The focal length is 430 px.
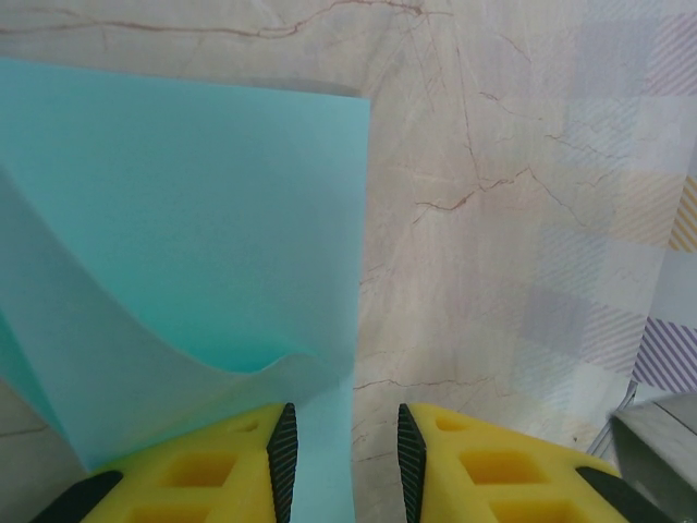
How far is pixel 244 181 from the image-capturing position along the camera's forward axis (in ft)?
0.241

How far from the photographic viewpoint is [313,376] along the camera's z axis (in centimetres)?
9.8

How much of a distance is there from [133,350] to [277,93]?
0.049 meters

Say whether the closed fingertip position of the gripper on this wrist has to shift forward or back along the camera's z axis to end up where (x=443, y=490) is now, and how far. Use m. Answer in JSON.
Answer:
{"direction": "back", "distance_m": 0.034}

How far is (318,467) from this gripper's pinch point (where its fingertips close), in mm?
24

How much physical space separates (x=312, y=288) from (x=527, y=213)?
4.37 inches

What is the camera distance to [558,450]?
0.067 m

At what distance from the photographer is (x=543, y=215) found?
0.586 ft

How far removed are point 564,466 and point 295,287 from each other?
5.5cm

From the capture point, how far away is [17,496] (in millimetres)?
60

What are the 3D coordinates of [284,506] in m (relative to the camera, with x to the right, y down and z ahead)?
(-0.011, 0.048, 0.083)

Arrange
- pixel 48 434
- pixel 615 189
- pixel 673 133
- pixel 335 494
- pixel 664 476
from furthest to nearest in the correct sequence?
pixel 673 133, pixel 615 189, pixel 335 494, pixel 664 476, pixel 48 434

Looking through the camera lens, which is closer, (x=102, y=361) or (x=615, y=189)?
(x=102, y=361)

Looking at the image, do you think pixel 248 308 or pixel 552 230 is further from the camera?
pixel 552 230

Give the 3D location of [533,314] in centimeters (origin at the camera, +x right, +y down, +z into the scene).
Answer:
(8.8, 2.4, 19.8)

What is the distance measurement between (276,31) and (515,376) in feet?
0.606

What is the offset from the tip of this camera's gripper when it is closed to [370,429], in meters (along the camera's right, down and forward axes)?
(0.007, 0.012, 0.029)

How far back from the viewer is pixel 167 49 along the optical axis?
0.060 metres

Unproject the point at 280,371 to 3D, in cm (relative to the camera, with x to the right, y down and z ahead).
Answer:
(-1.3, 2.3, 9.0)

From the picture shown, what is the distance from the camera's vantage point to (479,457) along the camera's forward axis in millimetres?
70

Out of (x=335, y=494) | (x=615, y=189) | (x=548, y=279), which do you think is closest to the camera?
(x=335, y=494)

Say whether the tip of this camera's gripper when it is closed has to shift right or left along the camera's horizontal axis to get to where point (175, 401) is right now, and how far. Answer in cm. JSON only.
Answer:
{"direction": "left", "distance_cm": 3.0}

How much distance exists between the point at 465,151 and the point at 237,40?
7.6cm

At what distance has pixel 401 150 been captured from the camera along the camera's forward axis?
103 millimetres

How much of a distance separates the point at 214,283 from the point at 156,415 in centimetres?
2.4

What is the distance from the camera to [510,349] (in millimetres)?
187
